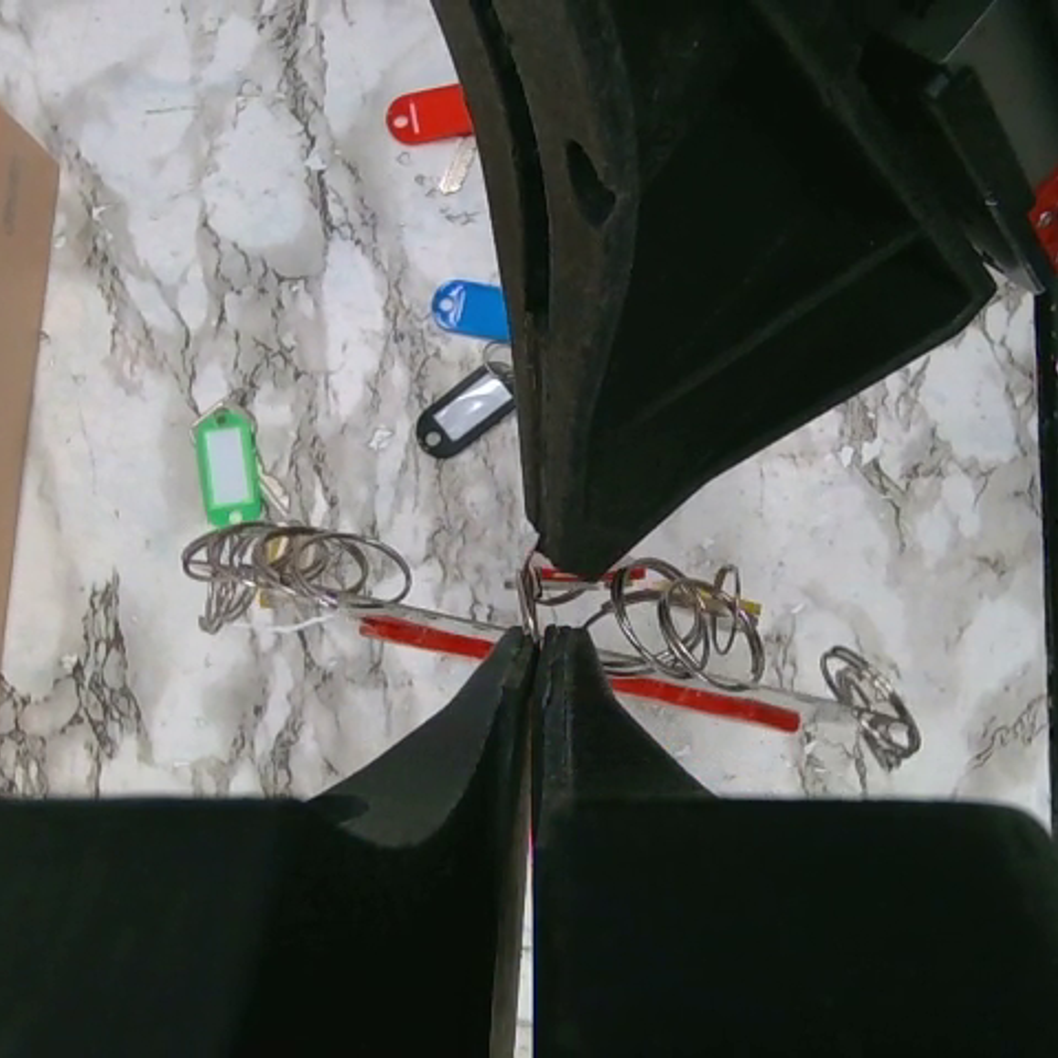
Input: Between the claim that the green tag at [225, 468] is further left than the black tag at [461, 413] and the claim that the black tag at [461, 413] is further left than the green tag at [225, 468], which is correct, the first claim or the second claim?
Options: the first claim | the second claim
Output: the first claim
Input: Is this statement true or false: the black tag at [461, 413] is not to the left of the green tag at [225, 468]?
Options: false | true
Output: true
